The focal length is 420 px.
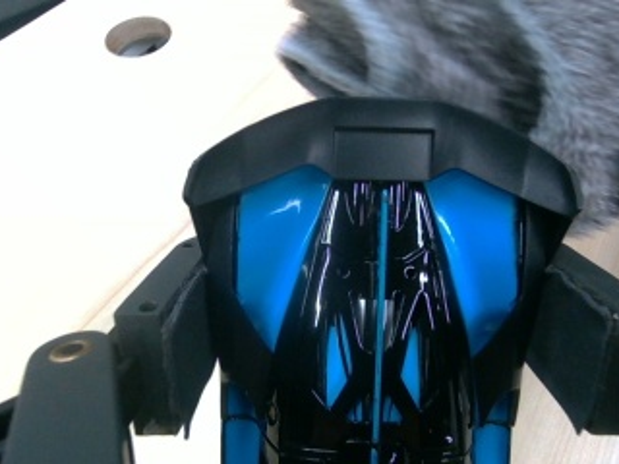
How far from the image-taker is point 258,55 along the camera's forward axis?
304 millimetres

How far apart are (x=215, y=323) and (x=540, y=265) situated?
6.4cm

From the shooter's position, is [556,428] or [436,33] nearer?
[436,33]

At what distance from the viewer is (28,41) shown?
0.319m

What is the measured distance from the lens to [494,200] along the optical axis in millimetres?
75

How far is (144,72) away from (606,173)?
0.959ft

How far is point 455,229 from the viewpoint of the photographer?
7.6 cm

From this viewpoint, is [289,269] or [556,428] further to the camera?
[556,428]

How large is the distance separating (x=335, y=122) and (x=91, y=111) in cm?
26.2

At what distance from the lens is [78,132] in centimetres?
27.1

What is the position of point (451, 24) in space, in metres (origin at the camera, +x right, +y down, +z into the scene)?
(0.033, -0.048, 0.096)

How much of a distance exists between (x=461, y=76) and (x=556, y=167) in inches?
1.60

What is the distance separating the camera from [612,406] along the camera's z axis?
2.34 inches

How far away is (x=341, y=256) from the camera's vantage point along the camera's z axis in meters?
0.077

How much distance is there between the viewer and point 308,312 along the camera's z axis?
7.9 cm

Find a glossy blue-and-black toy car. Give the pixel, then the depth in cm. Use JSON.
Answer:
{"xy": [378, 290], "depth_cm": 7.7}

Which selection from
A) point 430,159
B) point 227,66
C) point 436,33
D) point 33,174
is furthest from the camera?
point 227,66

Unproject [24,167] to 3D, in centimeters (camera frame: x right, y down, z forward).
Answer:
(-17.2, -3.9, 25.8)
